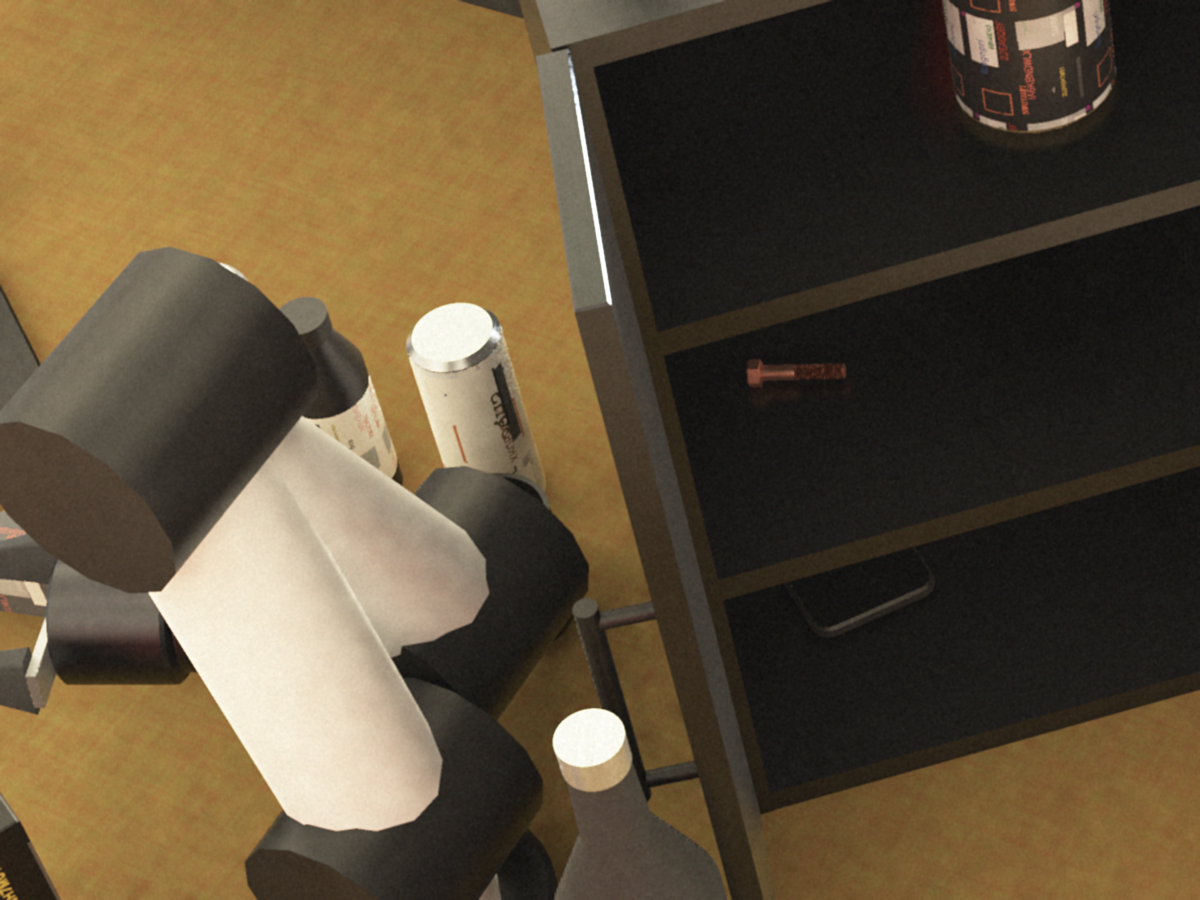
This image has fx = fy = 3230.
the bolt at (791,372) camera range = 1.62 meters
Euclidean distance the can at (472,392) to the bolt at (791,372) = 0.22 meters
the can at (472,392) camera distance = 1.76 meters
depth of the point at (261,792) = 1.74 meters
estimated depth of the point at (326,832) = 1.53 meters
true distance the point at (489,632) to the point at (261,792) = 0.21 meters
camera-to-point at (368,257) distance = 2.03 meters
